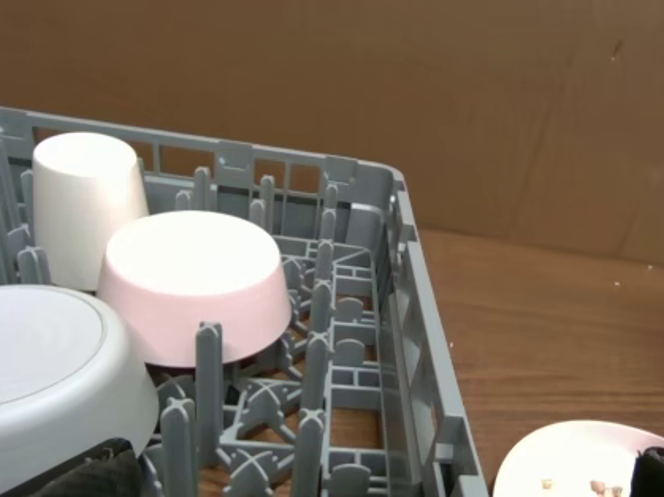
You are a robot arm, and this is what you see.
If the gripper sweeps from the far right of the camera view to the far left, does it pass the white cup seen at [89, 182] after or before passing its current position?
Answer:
After.
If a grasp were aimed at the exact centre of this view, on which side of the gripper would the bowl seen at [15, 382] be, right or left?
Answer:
Left.
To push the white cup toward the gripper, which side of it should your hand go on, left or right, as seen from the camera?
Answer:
Left.
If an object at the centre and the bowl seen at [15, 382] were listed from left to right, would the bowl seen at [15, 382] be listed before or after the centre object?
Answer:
Before.
